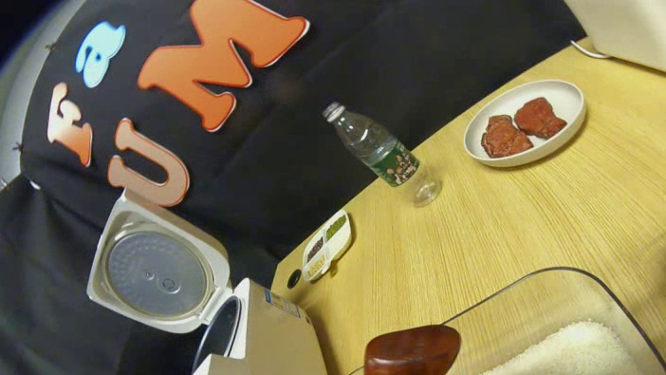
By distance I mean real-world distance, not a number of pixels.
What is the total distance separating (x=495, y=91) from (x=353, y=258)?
50.6 centimetres

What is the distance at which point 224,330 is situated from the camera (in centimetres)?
41.9

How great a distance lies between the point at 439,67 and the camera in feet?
1.92

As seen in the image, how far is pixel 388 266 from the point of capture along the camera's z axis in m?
0.44

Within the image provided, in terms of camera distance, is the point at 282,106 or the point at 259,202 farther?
the point at 259,202

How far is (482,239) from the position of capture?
32.5 centimetres

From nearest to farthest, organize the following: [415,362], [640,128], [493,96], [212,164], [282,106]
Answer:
[415,362] < [640,128] < [493,96] < [282,106] < [212,164]

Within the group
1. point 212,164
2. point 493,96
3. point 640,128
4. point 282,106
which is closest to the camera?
point 640,128

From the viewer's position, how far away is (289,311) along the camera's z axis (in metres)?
0.40

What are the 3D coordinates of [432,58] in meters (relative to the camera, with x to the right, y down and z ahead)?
(0.189, -0.320, 0.574)

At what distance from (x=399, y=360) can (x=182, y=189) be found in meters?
0.92

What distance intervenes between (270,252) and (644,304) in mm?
1004

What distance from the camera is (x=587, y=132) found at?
0.934ft

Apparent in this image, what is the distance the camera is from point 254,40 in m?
0.58

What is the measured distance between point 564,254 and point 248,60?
0.69 meters

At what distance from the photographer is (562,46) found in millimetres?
478

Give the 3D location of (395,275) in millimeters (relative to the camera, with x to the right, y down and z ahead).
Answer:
(87, 142, 412)

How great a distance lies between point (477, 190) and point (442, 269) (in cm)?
14.2

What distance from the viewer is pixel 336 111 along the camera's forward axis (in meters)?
0.43

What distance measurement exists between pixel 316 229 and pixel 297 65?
1.754ft

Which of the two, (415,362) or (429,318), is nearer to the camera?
(415,362)

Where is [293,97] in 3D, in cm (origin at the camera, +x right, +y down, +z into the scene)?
(-9.5, -23.2, 66.5)

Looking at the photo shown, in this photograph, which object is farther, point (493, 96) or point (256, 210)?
point (256, 210)
